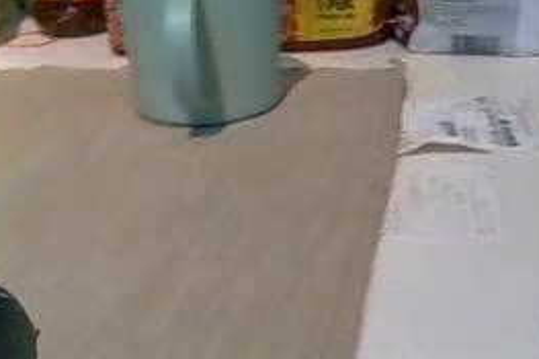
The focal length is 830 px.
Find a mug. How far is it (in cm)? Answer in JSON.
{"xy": [197, 21], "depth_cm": 37.9}
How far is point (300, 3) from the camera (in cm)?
49.5
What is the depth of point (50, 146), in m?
0.40
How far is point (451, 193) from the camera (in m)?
0.33
